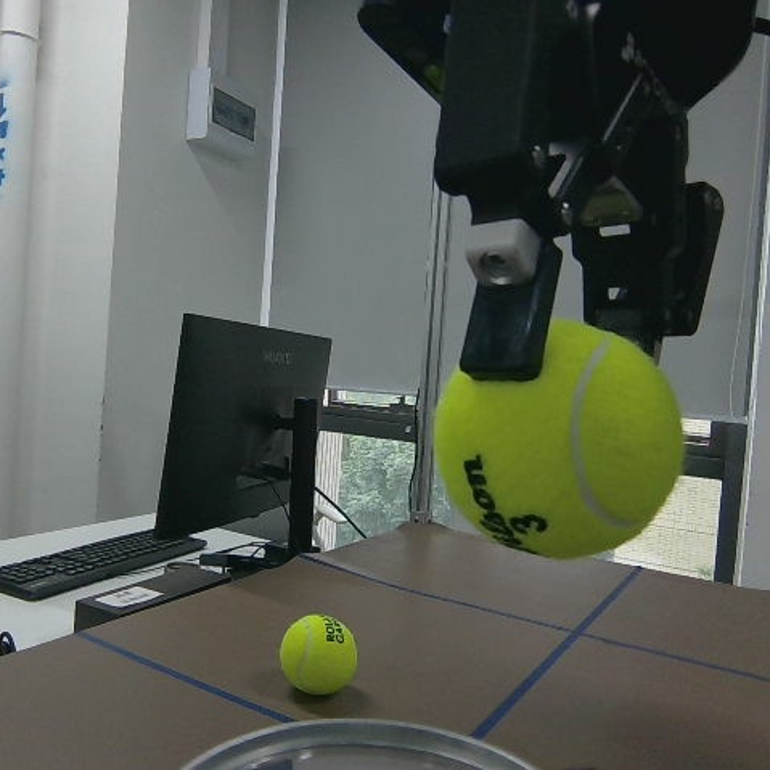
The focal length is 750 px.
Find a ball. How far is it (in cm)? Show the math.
Pixel: (560, 463)
Edge pixels: (454, 502), (670, 388)
Size in pixels = √((670 − 454)² + (502 − 388)²) = 244 px
Real size ≈ 6.9 cm
Depth = focal length × real size ÷ size in pixels = 750 × 6.9 ÷ 244 = 21.2 cm
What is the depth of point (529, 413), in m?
0.206
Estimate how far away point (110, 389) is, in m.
2.370
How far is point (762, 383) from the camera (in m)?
2.191
